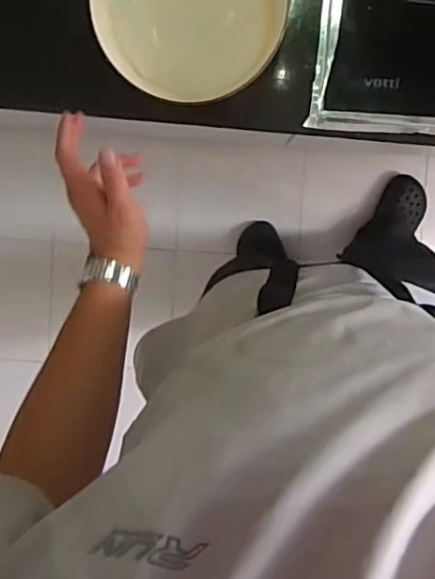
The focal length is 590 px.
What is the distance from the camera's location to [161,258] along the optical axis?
1.45 metres

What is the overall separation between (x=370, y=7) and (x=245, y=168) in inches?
30.82

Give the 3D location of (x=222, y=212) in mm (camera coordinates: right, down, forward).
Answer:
(12, -190, 1441)

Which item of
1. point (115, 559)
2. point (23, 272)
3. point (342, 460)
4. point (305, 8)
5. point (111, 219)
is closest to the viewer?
point (115, 559)

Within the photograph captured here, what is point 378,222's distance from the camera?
4.534 feet

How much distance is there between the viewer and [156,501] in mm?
309

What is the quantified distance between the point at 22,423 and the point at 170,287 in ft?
3.16

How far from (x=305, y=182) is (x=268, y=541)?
1.21 meters

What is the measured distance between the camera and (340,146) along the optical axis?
137.2 cm

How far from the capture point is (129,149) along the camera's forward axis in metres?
1.32

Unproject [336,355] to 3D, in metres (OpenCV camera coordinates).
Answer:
(0.081, 0.044, 0.398)

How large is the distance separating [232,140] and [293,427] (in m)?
1.12

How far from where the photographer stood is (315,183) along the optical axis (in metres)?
1.40

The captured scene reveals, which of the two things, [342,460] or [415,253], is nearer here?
[342,460]

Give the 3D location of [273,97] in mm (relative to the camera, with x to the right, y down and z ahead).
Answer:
(67, -229, 676)

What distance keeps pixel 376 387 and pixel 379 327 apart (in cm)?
6.8

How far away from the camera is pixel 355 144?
136.6 centimetres

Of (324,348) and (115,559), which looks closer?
(115,559)

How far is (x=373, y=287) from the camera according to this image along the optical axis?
58.9cm

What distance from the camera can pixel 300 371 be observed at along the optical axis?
1.270 feet

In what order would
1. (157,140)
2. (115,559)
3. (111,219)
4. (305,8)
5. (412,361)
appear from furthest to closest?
(157,140) → (305,8) → (111,219) → (412,361) → (115,559)

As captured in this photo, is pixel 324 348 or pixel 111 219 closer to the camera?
pixel 324 348

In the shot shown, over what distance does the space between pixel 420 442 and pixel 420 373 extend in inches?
2.84
